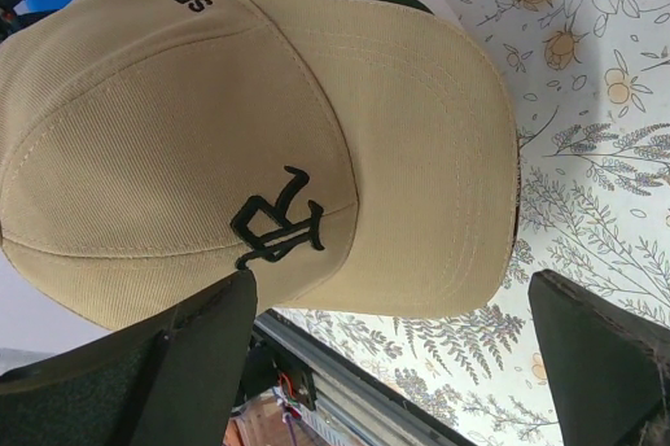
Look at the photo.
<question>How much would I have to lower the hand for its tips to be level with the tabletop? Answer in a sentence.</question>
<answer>I'd estimate 16 centimetres.</answer>
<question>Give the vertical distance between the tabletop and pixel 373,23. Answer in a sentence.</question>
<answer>It's 10 centimetres up.</answer>
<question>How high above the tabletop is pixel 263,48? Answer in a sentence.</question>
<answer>Its height is 13 centimetres.</answer>
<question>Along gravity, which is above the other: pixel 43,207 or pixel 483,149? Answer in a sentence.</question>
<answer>It's pixel 43,207.</answer>
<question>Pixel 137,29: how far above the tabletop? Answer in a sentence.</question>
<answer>It's 18 centimetres up.</answer>
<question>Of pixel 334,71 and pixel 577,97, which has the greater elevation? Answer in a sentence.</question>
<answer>Pixel 334,71 is higher.</answer>
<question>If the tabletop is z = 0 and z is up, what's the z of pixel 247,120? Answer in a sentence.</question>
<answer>Its height is 15 centimetres.</answer>
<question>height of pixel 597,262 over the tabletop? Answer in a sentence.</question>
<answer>It's 0 centimetres up.</answer>
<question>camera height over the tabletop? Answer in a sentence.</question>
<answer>The camera is at 24 centimetres.</answer>
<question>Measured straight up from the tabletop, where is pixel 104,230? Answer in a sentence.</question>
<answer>Its height is 22 centimetres.</answer>
